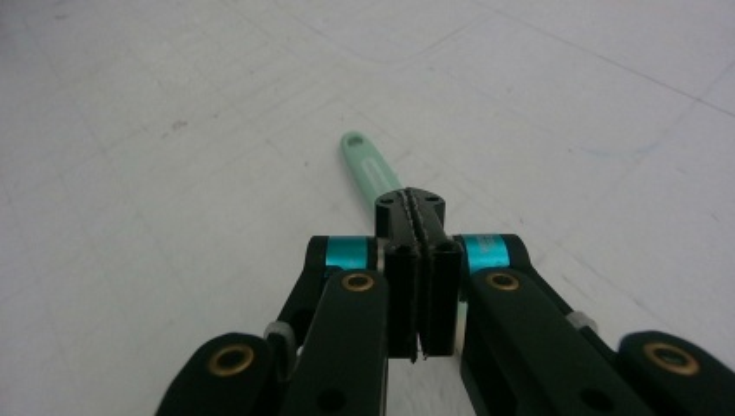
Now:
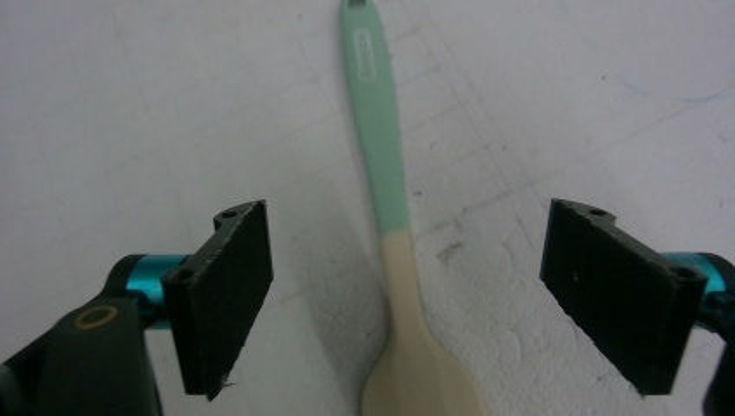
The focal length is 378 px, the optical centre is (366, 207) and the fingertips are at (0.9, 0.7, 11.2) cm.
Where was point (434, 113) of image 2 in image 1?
[450, 209]
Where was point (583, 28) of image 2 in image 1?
[535, 122]
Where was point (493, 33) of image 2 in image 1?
[470, 140]
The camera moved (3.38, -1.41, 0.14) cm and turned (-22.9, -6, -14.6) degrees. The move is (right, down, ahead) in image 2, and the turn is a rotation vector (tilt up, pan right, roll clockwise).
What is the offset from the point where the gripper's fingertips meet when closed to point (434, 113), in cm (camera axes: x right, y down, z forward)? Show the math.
Match in image 1: (450, 209)
Lens distortion: small
Corrected for the turn = (450, 209) rotated by (22.9, 6, 14.6) degrees = (517, 79)
Disparity in x = 517 − 434 = 83 px
Pixels from centre = 517 − 366 = 151 px
Depth = (focal length × move right − pixels from centre × move ahead) ÷ disparity = (378 × 3.38 − 151 × 0.14) ÷ 83 = (1277.64 − 21.14) ÷ 83 = 1256.5 ÷ 83 = 15.1 cm
Right of the camera = (x − centre x) × depth ÷ focal length = (434 − 366) × 15.1 ÷ 378 = 2.7 cm
Down from the camera = (y − centre y) × depth ÷ focal length = (113 − 207) × 15.1 ÷ 378 = -3.8 cm
Offset = (right, down, depth) − fingertips = (2.7, -3.8, 15.1) − (0.9, 0.7, 11.2) = (1.8, -4.5, 3.9) cm
Between the fingers? no
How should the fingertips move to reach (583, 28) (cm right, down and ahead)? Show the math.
Match in image 1: (535, 122)
Lens distortion: small
Corrected for the turn = (535, 122) rotated by (22.9, 6, 14.6) degrees = (663, -6)
Disparity in x = 663 − 583 = 80 px
Pixels from centre = 663 − 366 = 297 px
Depth = (focal length × move right − pixels from centre × move ahead) ÷ disparity = (378 × 3.38 − 297 × 0.14) ÷ 80 = (1277.64 − 41.58) ÷ 80 = 1236.06 ÷ 80 = 15.5 cm
Right of the camera = (x − centre x) × depth ÷ focal length = (583 − 366) × 15.5 ÷ 378 = 8.9 cm
Down from the camera = (y − centre y) × depth ÷ focal length = (28 − 207) × 15.5 ÷ 378 = -7.3 cm
Offset = (right, down, depth) − fingertips = (8.9, -7.3, 15.5) − (0.9, 0.7, 11.2) = (8.0, -8.0, 4.3) cm
Between the fingers? no
